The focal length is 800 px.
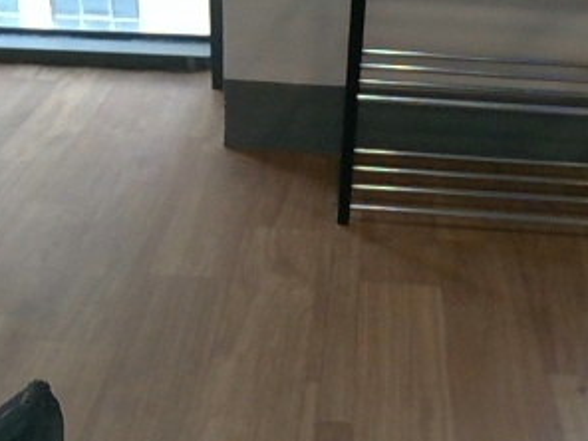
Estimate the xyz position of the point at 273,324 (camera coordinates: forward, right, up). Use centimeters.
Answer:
(91.5, -2.4, -12.1)

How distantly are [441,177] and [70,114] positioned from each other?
688 millimetres

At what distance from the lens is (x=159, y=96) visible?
5.054 ft

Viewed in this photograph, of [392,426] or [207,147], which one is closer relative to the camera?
[392,426]

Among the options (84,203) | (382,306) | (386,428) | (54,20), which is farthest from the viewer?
(54,20)

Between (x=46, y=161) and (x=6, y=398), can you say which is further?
(x=46, y=161)

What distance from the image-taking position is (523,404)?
0.803 m

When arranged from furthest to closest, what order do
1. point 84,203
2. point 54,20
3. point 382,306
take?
point 54,20, point 84,203, point 382,306

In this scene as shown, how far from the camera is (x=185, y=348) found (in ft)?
2.877

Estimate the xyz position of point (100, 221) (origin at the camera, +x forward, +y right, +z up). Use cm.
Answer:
(111.7, -27.1, -0.2)

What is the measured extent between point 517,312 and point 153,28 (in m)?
1.229

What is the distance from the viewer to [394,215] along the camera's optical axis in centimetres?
115.1

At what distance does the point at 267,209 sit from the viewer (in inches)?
45.37

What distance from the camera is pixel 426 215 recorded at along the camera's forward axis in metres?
1.133

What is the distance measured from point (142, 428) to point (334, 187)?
0.552m

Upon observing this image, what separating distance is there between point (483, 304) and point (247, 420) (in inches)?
13.21

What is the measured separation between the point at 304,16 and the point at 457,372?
593 mm

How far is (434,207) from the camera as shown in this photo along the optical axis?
1.157 meters

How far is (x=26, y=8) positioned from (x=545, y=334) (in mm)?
1464

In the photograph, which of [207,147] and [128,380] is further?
[207,147]

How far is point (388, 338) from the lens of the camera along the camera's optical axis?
0.894 m

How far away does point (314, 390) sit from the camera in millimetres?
821

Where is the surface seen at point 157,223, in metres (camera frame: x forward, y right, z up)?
(1.114, -0.190, -0.005)
